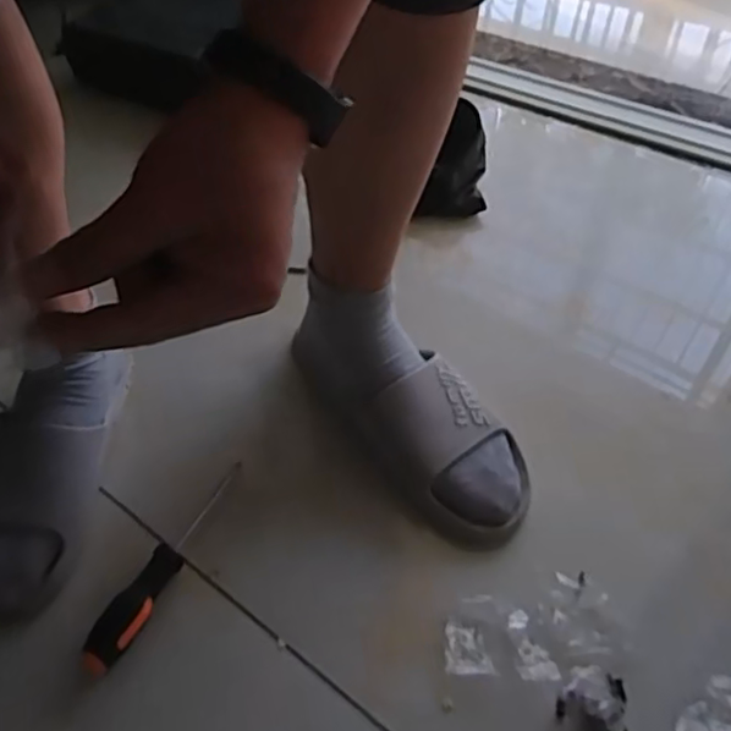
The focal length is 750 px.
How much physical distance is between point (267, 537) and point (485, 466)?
0.625 feet

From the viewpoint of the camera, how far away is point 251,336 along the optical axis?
29.77 inches

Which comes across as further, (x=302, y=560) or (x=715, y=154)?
(x=715, y=154)

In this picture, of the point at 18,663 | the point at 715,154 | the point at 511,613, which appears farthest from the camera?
the point at 715,154

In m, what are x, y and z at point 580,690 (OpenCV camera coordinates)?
(0.142, 0.217, 0.566)

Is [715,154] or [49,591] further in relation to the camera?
[715,154]

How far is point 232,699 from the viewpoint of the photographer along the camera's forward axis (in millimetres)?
567

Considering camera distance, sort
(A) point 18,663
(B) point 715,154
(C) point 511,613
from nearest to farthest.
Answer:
(A) point 18,663
(C) point 511,613
(B) point 715,154

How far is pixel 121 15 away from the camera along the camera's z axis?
1153 mm

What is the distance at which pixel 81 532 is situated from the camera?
59.4 cm

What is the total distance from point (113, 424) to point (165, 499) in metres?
0.090

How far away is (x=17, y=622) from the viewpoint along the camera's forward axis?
0.543 meters

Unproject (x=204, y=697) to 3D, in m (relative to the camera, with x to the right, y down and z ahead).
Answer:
(-0.120, 0.238, 0.565)

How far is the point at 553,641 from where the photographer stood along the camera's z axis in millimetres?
588

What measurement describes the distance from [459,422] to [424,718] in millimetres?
222

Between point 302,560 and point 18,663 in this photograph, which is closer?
point 18,663

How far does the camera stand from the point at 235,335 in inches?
29.60

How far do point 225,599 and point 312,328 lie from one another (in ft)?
0.791

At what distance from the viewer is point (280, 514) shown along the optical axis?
0.655 m

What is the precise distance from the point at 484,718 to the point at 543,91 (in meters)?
0.922

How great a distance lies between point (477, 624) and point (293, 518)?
166mm

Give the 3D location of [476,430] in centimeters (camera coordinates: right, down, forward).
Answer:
(9.0, 5.2, 66.0)

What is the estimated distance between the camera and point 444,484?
0.631 meters
